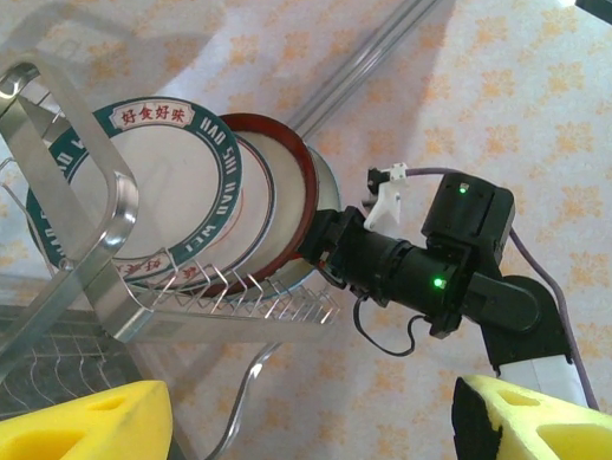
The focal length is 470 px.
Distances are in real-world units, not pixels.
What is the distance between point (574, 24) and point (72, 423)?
824 millimetres

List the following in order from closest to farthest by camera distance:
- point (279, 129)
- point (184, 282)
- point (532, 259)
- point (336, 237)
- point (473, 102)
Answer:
point (184, 282) → point (336, 237) → point (279, 129) → point (532, 259) → point (473, 102)

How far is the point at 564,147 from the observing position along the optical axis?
26.05 inches

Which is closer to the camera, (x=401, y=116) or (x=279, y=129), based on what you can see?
(x=279, y=129)

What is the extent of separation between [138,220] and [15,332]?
0.120 metres

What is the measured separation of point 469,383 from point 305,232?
1.199 ft

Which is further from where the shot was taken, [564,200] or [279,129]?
[564,200]

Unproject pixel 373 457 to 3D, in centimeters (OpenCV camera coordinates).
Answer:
(10.1, 33.7, 68.7)

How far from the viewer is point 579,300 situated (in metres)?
0.618

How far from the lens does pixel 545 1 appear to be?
71.1 centimetres

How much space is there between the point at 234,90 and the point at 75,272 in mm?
461

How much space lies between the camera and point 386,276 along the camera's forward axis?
0.419 m

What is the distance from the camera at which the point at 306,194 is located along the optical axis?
0.457 meters

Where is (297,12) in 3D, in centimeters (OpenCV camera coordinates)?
(-1.3, -30.9, 65.8)

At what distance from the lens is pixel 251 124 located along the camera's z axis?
499 mm

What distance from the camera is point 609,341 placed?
1.958 feet

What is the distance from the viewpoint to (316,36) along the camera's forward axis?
2.339 ft

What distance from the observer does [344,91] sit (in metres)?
0.802

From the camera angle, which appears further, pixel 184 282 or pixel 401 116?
pixel 401 116

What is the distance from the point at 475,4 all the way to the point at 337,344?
60.0 cm

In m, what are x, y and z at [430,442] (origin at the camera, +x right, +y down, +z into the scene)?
(0.178, 0.304, 0.661)

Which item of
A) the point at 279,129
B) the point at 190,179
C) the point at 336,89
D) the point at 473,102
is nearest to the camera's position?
the point at 190,179

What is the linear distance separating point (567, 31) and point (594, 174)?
22.5 cm
